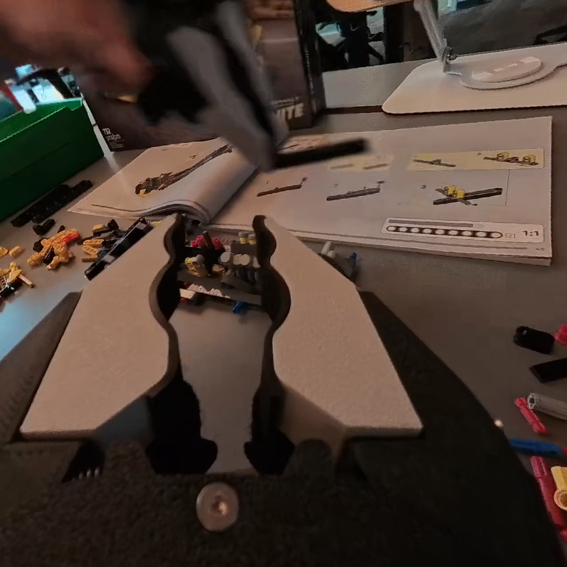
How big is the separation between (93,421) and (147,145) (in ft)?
2.00

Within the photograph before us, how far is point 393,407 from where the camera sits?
0.07 metres

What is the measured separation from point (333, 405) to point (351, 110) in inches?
19.23

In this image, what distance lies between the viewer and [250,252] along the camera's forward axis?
0.27 m

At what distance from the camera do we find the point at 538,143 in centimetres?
33.2

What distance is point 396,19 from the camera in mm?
1425

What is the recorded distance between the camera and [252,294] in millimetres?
265

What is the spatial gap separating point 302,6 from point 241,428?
17.50 inches

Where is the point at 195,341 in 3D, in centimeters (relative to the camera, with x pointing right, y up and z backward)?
(-6.6, -4.1, -25.5)

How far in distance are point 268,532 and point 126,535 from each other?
0.060 feet

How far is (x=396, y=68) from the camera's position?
0.56 meters

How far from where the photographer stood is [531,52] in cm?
46.3

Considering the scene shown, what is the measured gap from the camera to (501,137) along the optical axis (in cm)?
35.3

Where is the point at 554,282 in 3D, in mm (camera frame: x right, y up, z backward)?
(149, 2, -236)

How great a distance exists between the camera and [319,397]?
72mm

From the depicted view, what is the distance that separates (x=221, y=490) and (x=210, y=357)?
0.640 ft

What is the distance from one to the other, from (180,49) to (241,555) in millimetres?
209

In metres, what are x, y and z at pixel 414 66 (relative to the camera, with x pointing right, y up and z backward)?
(0.182, 0.316, -0.542)
